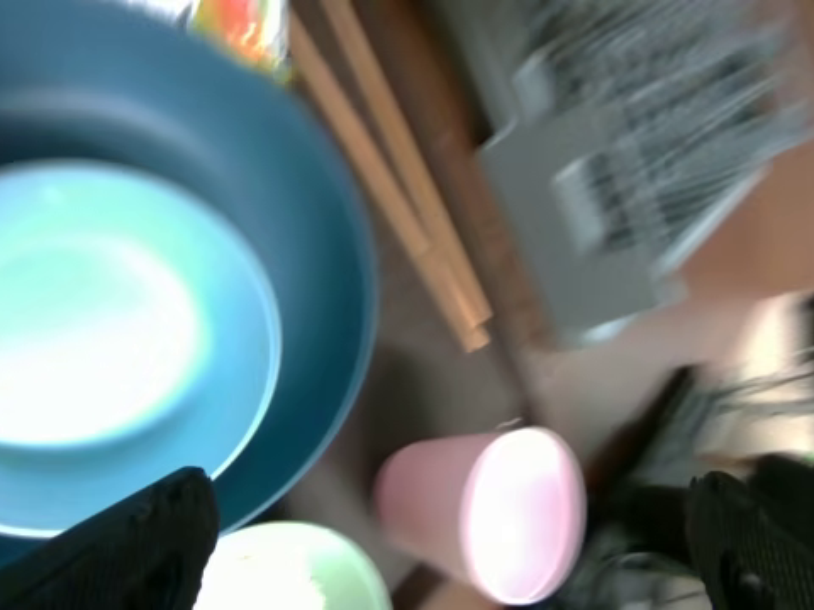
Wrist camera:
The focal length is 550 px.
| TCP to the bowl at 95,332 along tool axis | 0.118 m |
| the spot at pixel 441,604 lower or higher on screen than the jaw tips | lower |
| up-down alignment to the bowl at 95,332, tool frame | 0.033 m down |
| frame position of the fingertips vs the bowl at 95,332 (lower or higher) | lower |
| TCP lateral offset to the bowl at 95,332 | 0.140 m left |
